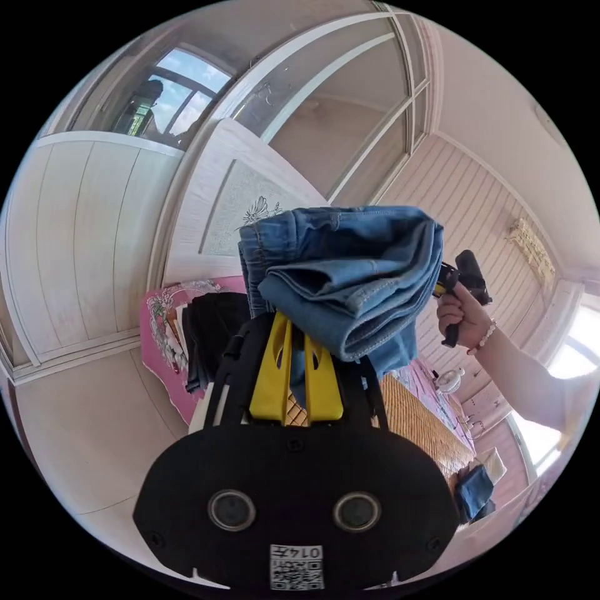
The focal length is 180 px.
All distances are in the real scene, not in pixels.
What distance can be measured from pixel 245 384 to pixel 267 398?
1.1cm

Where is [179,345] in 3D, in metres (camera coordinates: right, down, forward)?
(-0.278, 0.089, 0.336)

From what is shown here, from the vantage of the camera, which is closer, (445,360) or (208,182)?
(208,182)

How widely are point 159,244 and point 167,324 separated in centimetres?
27.7

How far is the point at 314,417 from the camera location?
0.060 m

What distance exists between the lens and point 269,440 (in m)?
0.046

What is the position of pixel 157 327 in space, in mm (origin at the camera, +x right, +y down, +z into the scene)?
(-359, 52, 347)

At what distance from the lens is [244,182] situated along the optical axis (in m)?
0.413

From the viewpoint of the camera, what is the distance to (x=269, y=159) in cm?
42.0

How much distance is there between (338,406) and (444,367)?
1.939m

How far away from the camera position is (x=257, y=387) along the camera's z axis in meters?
0.069

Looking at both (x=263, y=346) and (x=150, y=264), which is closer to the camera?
(x=263, y=346)

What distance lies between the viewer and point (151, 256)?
436 millimetres

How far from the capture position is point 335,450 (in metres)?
0.043

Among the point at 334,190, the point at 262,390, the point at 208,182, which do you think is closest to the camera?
the point at 262,390

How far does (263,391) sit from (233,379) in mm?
15

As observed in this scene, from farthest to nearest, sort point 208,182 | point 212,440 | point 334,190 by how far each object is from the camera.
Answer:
point 334,190 → point 208,182 → point 212,440

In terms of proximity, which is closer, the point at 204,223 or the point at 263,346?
the point at 263,346

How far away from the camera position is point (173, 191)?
0.338 m

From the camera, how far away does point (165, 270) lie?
387 millimetres

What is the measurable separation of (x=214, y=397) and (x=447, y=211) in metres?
1.769

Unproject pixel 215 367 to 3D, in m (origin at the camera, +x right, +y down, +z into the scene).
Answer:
(-0.168, 0.119, 0.306)
